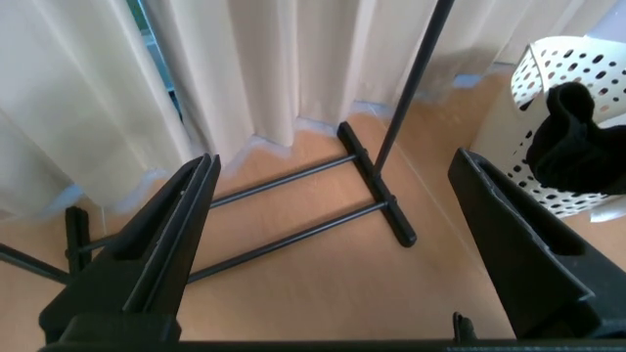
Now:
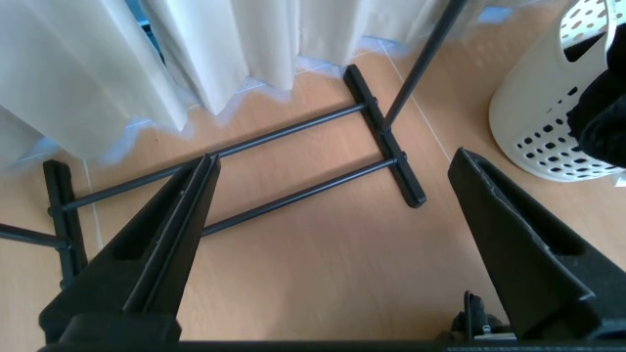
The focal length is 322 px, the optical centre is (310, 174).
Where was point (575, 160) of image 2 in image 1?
[547, 197]
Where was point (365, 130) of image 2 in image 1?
[357, 178]
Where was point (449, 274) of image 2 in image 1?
[444, 310]
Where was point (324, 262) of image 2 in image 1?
[322, 300]
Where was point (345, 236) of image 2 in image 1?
[342, 274]
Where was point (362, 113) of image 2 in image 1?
[354, 163]
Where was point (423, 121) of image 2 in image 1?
[409, 170]
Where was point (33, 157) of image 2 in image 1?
[57, 206]
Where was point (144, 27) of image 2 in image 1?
[170, 92]
